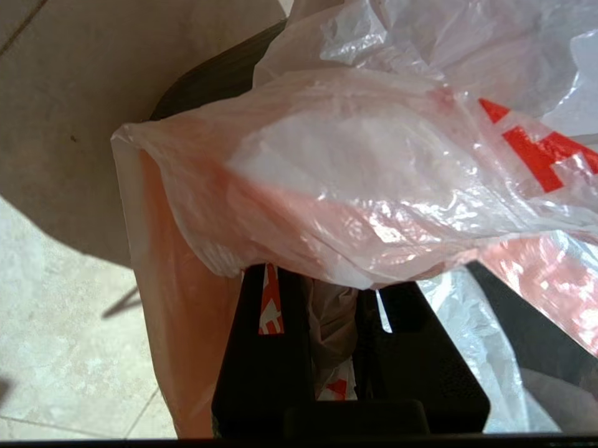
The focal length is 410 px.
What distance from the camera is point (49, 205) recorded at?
13.54 inches

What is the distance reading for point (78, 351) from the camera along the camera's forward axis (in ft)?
1.269

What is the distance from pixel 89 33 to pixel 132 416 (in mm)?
391

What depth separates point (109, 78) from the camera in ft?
1.149

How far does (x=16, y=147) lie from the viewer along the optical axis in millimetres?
319

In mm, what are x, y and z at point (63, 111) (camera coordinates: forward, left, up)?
(334, 199, 95)

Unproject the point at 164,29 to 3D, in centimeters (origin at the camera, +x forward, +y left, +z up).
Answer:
(37.0, 12.4, 17.9)

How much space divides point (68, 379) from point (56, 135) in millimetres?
235

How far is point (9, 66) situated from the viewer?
11.96 inches

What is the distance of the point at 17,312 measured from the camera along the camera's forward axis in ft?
1.132

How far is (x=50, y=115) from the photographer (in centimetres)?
32.9

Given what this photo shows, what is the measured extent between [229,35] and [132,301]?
29.0 centimetres

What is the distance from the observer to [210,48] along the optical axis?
1.316 feet

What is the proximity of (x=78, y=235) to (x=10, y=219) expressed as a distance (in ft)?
0.180

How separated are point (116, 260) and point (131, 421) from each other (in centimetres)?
19.2

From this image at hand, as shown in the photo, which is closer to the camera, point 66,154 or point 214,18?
point 66,154

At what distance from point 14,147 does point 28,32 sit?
0.090m

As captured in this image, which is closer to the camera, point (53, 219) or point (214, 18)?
point (53, 219)

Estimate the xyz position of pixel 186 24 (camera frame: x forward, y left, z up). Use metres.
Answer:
(0.381, 0.107, 0.188)

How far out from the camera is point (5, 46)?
0.985 ft
